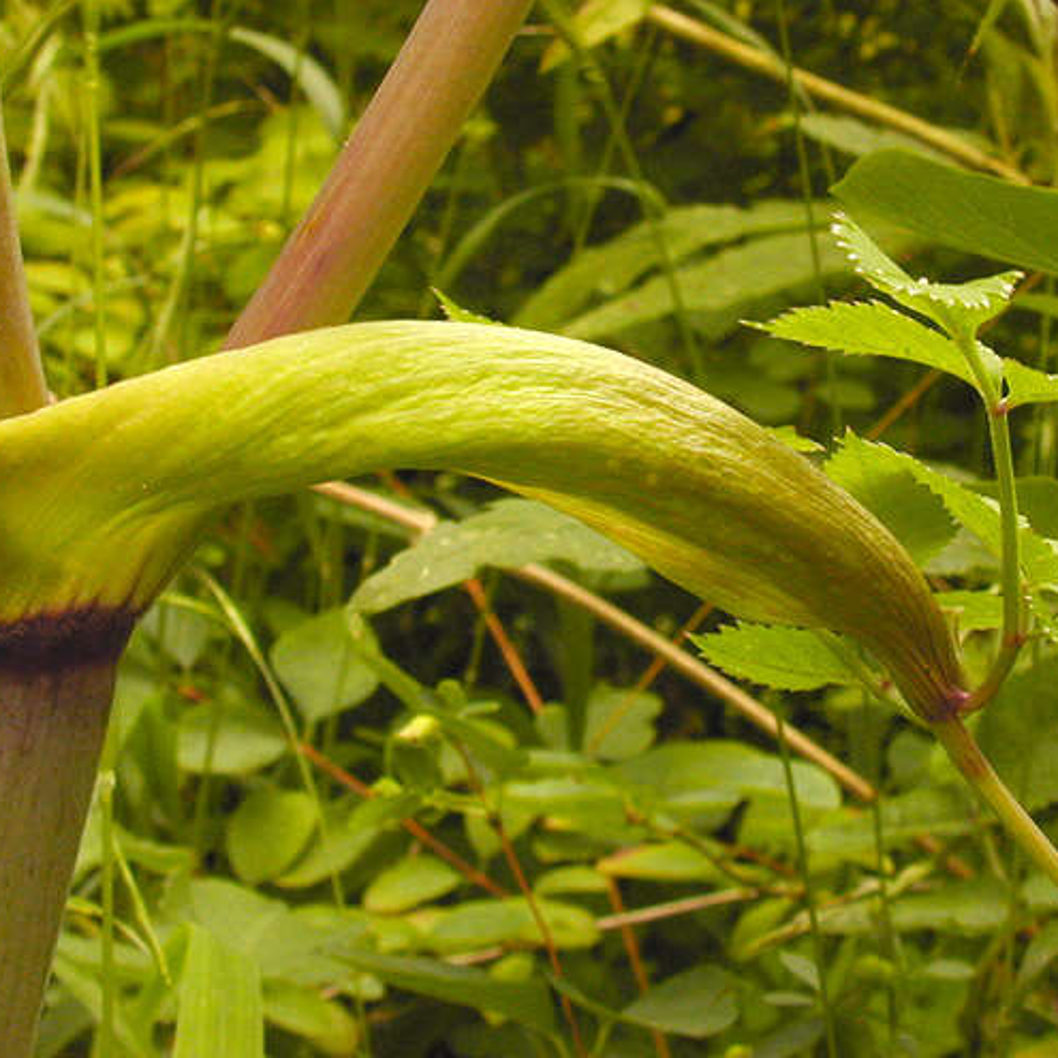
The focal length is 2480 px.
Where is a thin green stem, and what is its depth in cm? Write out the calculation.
Position in the image: (1007, 520)
Edge pixels: (977, 340), (994, 695)
Size in pixels = sqrt((994 - 977)**2 + (695 - 340)**2) = 355 px
Actual size ~ 3.6 cm
Depth = focal length * actual size / size in pixels = 2480 * 3.6 / 355 = 25.1 cm
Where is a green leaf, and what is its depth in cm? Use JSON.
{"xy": [1016, 223], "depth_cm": 30.4}
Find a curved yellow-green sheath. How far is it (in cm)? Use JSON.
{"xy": [372, 409], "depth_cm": 24.1}
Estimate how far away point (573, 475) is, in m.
0.244
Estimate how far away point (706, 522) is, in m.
0.244
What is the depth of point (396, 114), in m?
0.271
